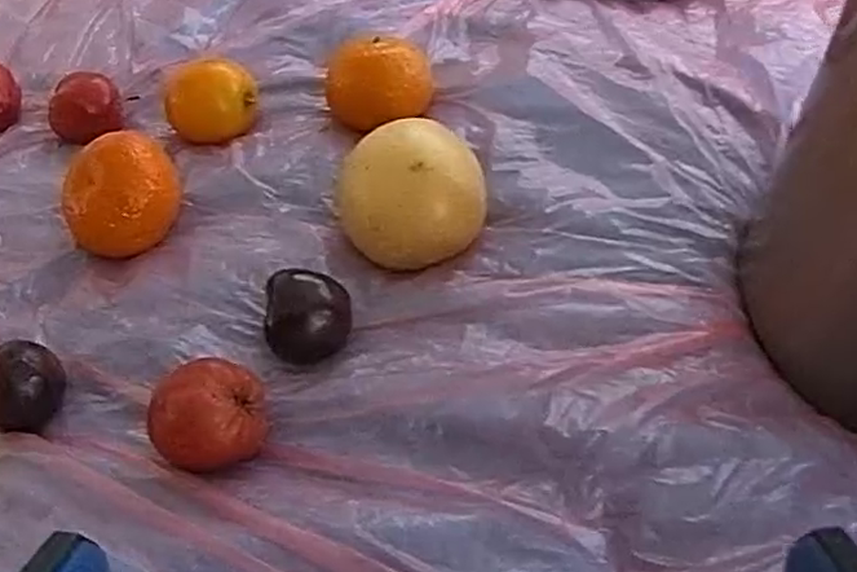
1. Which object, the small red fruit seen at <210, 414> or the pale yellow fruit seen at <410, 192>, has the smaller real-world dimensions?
small red fruit
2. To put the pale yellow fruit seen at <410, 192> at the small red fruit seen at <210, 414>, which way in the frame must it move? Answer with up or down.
down
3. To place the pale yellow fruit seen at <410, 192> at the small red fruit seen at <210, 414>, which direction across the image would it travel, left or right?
left
